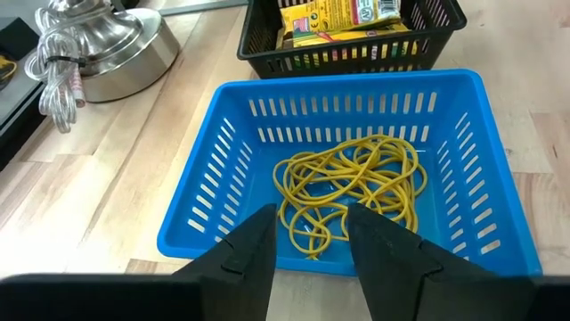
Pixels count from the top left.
| the yellow packet at pixel (x=323, y=14) lateral position vs fingertips | Right by 0.7 in. |
| the yellow packet at pixel (x=323, y=14) ahead of fingertips along the gripper's pointing direction | 6.3 in. |
